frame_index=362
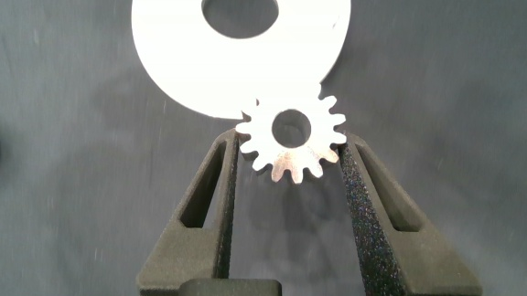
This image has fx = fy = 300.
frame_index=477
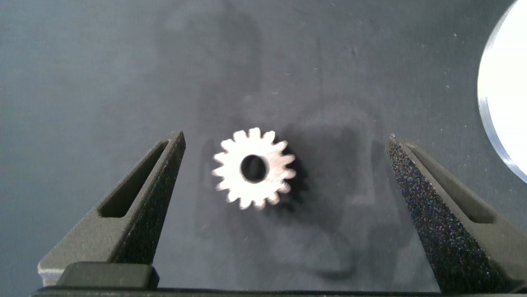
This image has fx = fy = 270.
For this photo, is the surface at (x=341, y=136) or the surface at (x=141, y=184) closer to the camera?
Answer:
Between the surface at (x=341, y=136) and the surface at (x=141, y=184), the lens is nearest to the surface at (x=141, y=184).
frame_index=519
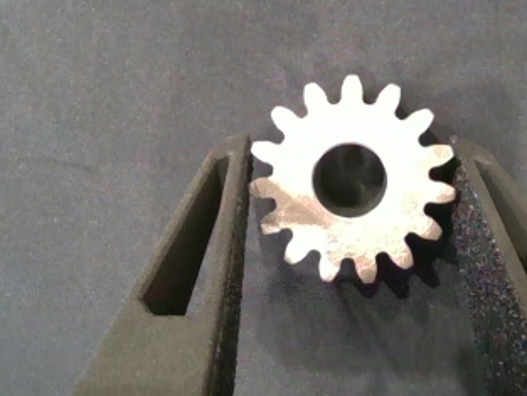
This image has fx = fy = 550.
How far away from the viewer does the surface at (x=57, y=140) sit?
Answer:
Relative to the camera, the surface at (x=57, y=140) sits at a depth of 14.7 centimetres.
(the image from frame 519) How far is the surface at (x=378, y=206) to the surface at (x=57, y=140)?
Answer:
Straight-line distance, the surface at (x=378, y=206) to the surface at (x=57, y=140): 8.6 centimetres.
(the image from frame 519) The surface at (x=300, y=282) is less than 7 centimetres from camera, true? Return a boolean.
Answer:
False
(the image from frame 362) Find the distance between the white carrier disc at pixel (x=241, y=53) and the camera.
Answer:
The white carrier disc at pixel (x=241, y=53) is at a depth of 18.3 centimetres.
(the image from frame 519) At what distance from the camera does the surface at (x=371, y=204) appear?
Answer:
The z-distance from the camera to the surface at (x=371, y=204) is 11.9 centimetres.
